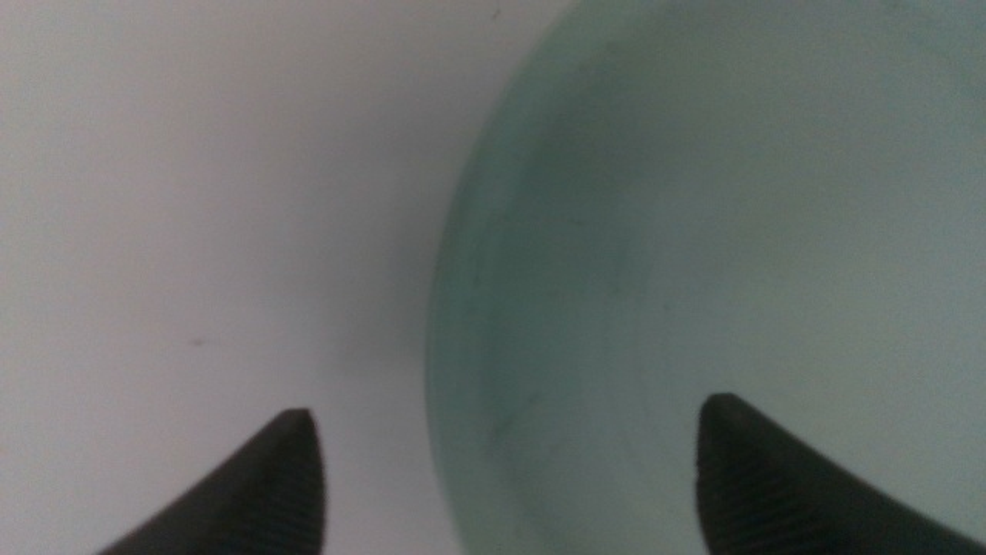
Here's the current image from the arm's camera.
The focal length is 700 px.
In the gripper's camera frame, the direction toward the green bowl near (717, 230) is up.
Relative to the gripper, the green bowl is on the right.
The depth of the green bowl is seventeen centimetres.
